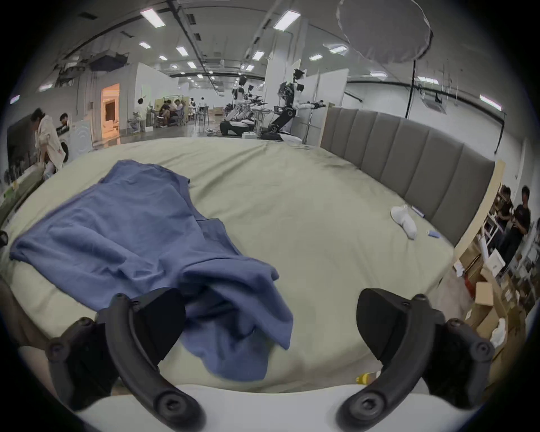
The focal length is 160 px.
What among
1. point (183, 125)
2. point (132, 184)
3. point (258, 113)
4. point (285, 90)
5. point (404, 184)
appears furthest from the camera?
point (183, 125)

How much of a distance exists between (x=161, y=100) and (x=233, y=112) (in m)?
4.567

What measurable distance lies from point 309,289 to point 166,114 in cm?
740.5

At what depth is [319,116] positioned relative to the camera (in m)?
2.683

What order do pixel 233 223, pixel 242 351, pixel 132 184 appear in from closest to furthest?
pixel 242 351
pixel 233 223
pixel 132 184

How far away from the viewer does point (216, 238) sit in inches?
8.42

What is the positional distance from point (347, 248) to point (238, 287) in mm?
189

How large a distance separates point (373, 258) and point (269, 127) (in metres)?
2.711

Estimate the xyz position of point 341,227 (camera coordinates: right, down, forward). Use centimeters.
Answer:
(14.1, 2.2, 29.7)

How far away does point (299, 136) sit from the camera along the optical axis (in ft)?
11.766

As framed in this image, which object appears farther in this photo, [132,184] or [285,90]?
[285,90]

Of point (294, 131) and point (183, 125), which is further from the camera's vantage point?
point (183, 125)

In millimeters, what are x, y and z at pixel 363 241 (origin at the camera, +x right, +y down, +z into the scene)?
(178, 48, 269)

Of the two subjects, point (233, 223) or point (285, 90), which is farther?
point (285, 90)

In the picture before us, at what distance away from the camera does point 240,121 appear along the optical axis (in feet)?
12.513

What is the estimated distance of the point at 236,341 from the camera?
116 mm

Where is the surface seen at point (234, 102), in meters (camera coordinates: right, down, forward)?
(-0.865, -2.786, 3.236)

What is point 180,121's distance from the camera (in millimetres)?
5103

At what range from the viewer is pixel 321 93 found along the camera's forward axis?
2.468 meters

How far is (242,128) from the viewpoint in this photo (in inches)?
138.35

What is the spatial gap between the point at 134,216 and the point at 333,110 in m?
1.236

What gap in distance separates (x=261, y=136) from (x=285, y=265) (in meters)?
2.624

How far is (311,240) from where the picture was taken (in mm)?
253
